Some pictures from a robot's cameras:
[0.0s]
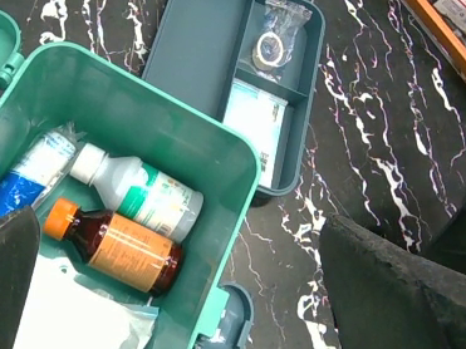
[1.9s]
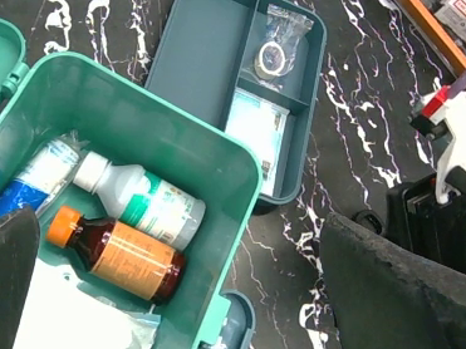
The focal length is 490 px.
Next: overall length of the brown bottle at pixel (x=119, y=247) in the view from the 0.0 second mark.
Somewhere around 10.1 cm.
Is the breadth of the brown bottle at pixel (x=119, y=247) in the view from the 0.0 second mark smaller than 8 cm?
yes
